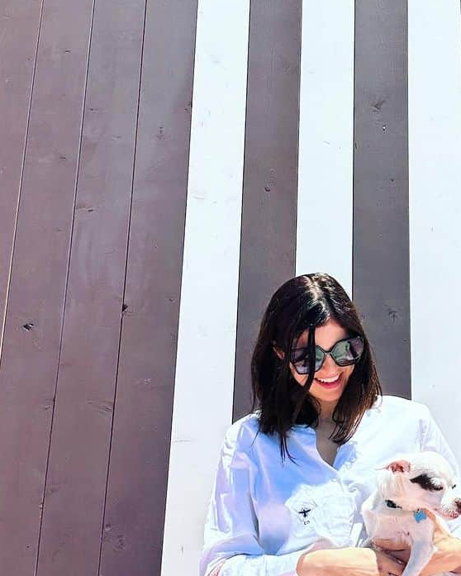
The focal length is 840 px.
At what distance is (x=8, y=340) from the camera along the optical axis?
2993 millimetres

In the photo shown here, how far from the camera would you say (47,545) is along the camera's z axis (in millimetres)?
2735

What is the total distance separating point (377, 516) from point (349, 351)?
39cm

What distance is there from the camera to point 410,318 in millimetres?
2805

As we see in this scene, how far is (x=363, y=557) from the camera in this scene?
1625 millimetres

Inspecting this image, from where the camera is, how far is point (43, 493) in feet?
9.17

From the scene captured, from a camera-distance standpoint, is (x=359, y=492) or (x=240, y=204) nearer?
(x=359, y=492)

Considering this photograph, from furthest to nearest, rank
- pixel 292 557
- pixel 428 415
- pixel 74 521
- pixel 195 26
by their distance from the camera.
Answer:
pixel 195 26, pixel 74 521, pixel 428 415, pixel 292 557

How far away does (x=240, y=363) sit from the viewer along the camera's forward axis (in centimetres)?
284

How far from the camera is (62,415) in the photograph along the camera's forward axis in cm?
288

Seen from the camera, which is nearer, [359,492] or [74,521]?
[359,492]

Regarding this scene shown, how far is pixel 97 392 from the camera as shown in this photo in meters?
2.89

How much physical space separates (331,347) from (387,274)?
3.42 feet

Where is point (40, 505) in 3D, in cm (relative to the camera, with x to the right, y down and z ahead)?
(-61, 71, 278)

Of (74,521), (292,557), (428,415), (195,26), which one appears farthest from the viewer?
(195,26)

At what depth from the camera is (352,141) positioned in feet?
10.0

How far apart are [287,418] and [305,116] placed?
1.52m

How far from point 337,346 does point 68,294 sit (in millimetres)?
1395

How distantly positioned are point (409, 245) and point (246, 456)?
1.27 m

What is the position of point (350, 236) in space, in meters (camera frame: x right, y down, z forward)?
(0.42, -0.18, 2.93)

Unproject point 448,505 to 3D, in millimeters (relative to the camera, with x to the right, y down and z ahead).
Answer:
(412, 412, 1551)

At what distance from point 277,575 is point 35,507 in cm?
136

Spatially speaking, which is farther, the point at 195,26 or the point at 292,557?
the point at 195,26
